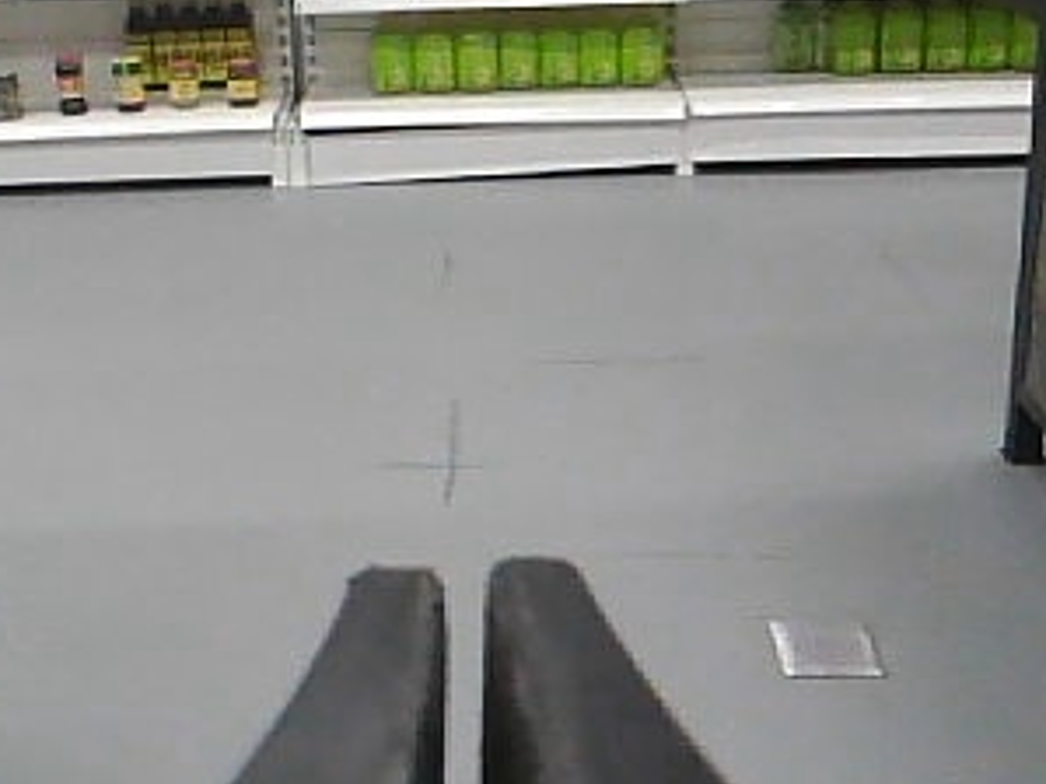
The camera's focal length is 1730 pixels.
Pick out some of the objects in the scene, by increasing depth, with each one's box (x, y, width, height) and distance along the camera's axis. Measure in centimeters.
green jar: [500, 28, 42, 63]; 402.4 cm
green jar: [619, 21, 49, 67]; 402.4 cm
green jar: [577, 24, 42, 64]; 402.5 cm
green jar: [539, 28, 42, 60]; 402.9 cm
green jar: [455, 28, 45, 66]; 403.5 cm
green bottle: [878, 0, 46, 74]; 404.0 cm
green jar: [822, 0, 56, 77]; 404.3 cm
green jar: [371, 28, 45, 66]; 404.5 cm
green jar: [413, 28, 45, 66]; 404.9 cm

